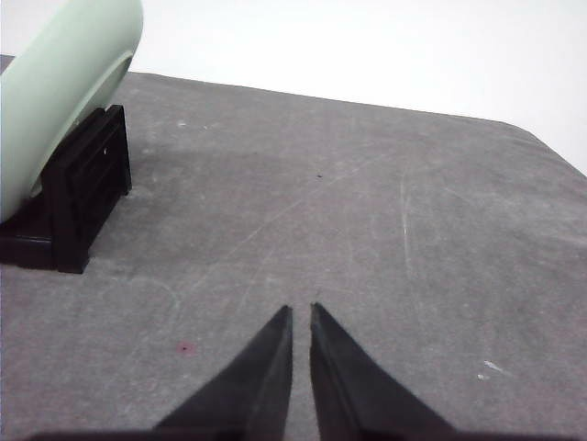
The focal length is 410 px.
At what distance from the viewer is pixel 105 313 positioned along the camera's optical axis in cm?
25.7

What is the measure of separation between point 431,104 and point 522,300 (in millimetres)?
442

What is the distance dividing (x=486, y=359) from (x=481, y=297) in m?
0.06

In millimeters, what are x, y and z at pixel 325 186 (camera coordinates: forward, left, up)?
(430, -25, 34)

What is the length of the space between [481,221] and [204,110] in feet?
1.24

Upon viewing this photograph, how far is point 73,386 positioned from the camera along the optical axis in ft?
0.71

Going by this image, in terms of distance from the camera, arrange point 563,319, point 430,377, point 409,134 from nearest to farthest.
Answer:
point 430,377, point 563,319, point 409,134

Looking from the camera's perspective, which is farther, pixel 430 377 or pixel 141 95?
pixel 141 95

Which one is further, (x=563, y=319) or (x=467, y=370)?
(x=563, y=319)

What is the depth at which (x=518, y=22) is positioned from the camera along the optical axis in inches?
24.14

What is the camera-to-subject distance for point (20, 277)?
0.27 m

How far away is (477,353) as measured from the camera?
10.59 inches

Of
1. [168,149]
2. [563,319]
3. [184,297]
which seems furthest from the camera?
[168,149]

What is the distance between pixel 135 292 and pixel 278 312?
0.618 ft

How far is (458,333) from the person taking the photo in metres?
0.28

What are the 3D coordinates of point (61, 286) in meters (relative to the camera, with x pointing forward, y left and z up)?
(0.271, 0.156, -0.043)

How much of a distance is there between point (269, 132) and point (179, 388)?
0.37 metres

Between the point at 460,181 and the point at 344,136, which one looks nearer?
the point at 460,181

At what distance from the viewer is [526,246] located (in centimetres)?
38.2

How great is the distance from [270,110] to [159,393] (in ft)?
1.50

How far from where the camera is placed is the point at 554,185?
1.669ft

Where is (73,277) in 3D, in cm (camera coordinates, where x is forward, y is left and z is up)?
(27.9, 15.2, -3.9)

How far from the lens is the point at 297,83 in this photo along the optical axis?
2.179ft
